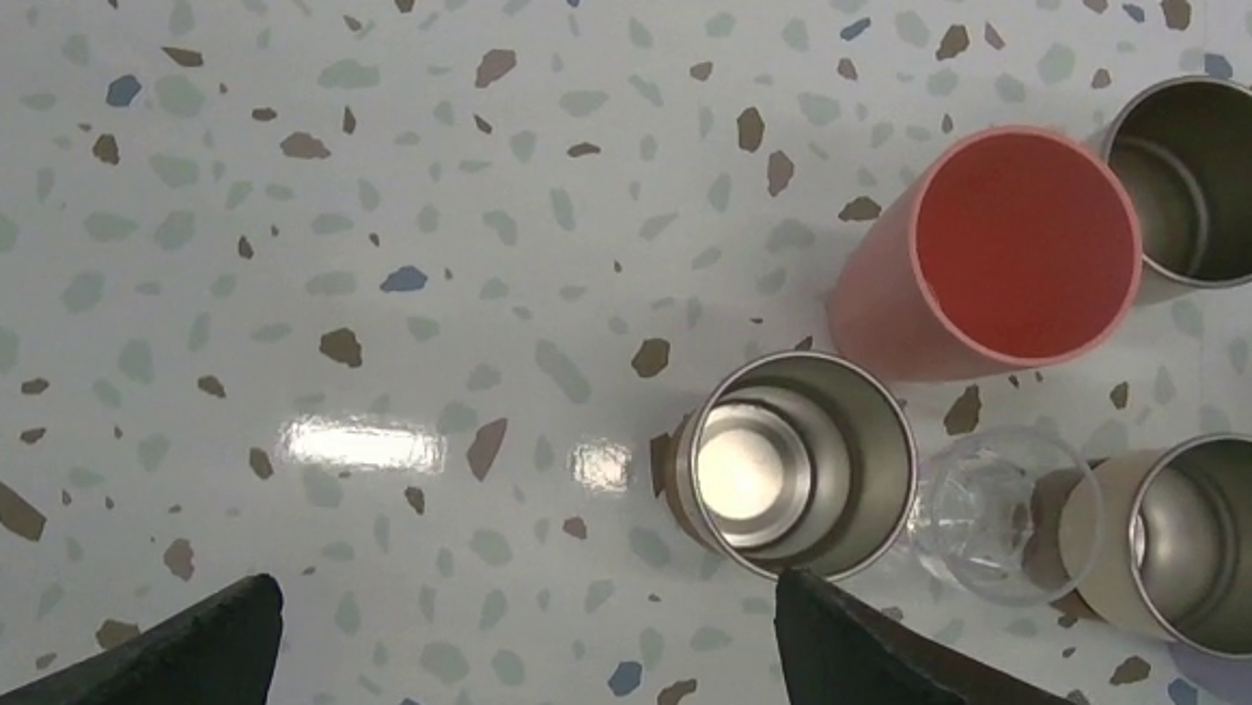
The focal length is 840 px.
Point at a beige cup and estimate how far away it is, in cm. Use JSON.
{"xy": [1169, 578], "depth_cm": 34.8}
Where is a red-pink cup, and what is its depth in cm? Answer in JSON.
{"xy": [1000, 266], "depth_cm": 32.3}
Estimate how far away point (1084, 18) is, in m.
0.387
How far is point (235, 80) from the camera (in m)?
0.358
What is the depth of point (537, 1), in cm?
37.0
